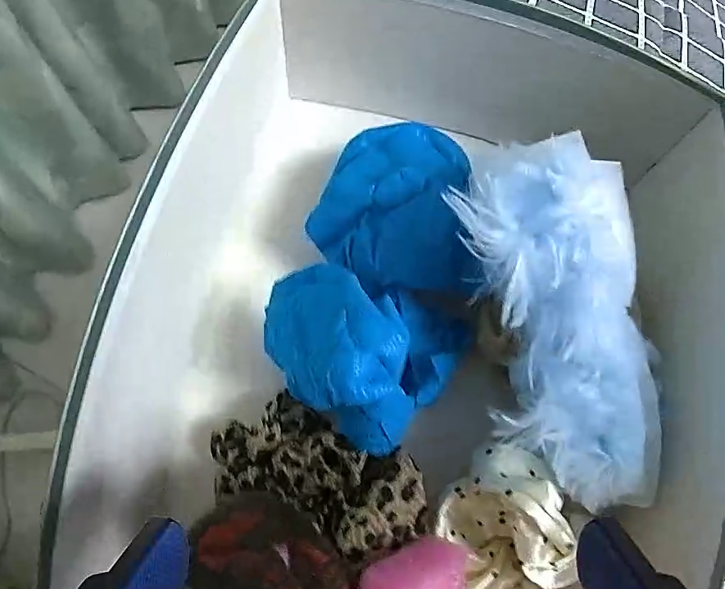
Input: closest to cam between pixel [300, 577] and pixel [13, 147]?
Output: Pixel [300, 577]
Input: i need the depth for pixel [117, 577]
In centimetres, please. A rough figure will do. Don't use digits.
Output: Seven centimetres
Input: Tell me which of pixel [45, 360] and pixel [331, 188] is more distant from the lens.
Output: Pixel [45, 360]
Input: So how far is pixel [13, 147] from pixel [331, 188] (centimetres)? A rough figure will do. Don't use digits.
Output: Sixty-seven centimetres
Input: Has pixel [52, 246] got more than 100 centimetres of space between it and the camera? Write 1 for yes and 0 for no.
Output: 0
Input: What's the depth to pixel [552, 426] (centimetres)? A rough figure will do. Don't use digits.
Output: Sixteen centimetres
